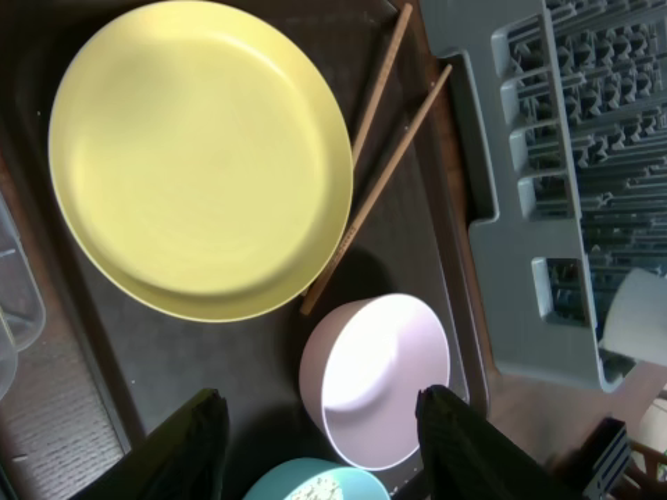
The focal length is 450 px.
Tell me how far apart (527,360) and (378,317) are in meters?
0.181

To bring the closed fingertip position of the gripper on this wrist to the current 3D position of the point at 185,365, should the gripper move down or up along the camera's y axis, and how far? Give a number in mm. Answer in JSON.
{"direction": "down", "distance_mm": 37}

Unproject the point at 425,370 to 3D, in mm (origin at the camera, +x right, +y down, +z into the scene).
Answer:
(70, 92, 348)

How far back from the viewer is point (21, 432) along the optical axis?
220 millimetres

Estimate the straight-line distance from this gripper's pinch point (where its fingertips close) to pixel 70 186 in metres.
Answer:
0.195

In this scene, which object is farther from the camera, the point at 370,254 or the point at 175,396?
the point at 370,254

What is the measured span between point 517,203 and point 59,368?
0.353 metres

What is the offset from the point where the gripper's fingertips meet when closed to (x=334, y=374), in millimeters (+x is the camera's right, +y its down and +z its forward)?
(5, 58, 237)

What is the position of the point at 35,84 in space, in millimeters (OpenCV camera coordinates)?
(-152, -84, 222)

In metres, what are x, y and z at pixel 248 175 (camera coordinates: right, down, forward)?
(-0.056, -0.048, 0.293)

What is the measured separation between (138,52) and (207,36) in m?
0.044

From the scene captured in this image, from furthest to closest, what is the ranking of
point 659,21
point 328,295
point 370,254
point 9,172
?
point 659,21 > point 370,254 > point 328,295 > point 9,172

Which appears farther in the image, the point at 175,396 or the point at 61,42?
the point at 175,396

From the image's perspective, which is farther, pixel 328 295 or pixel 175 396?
pixel 328 295

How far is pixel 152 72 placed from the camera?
0.253m

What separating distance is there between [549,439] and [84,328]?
1.704 feet

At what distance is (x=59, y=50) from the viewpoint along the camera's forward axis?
0.228 metres

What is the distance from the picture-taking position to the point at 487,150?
1.285ft

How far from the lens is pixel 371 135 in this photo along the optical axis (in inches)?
14.14

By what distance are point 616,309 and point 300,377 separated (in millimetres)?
276

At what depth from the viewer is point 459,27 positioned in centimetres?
37.5

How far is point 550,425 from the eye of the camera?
535 millimetres

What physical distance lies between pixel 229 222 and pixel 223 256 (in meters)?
0.022

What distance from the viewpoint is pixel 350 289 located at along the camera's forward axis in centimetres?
34.8

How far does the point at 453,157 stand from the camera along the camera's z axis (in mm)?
420

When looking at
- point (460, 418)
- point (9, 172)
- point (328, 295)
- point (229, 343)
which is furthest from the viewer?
point (328, 295)

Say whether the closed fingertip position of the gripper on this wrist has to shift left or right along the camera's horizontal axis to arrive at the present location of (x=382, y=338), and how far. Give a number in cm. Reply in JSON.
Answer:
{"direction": "right", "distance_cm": 4.3}
